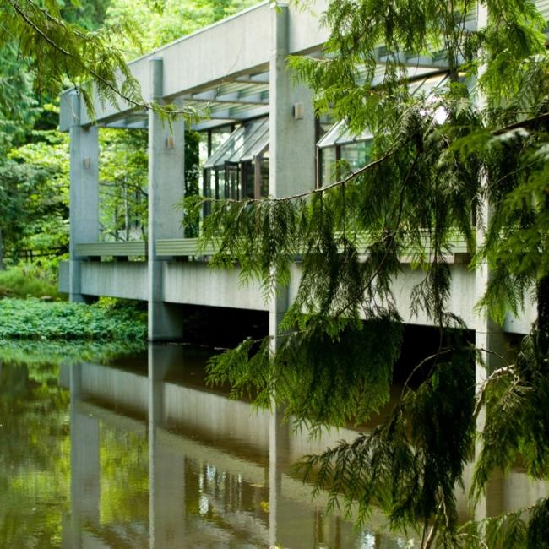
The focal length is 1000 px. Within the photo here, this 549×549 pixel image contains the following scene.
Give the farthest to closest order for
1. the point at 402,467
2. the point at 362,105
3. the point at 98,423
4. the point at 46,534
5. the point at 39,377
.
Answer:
the point at 39,377, the point at 98,423, the point at 46,534, the point at 362,105, the point at 402,467

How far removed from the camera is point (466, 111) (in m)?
3.80

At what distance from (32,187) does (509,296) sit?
31645mm

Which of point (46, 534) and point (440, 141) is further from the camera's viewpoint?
point (46, 534)

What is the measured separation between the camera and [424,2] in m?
4.14

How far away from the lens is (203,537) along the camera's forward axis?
725 centimetres

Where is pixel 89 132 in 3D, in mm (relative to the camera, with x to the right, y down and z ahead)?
(-5173, -3971, 27938)

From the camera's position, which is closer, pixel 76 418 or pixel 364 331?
pixel 364 331

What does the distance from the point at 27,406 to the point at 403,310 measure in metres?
5.46

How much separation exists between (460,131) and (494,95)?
0.32 m

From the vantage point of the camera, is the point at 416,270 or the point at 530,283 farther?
the point at 416,270

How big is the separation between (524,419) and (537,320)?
0.49 m

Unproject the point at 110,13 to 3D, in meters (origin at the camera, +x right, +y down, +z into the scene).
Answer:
(-7.16, -11.36, 43.66)

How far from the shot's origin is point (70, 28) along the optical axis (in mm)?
5883

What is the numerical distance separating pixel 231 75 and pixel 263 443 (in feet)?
33.1

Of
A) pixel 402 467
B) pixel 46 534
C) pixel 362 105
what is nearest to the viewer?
pixel 402 467

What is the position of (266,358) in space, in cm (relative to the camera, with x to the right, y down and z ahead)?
(-3, 33, 391)

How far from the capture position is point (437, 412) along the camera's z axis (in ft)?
11.5

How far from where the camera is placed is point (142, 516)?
7.86m

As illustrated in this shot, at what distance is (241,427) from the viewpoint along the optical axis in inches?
483

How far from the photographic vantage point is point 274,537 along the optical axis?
718cm

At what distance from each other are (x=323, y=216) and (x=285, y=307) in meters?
13.0

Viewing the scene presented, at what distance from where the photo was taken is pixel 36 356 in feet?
66.6
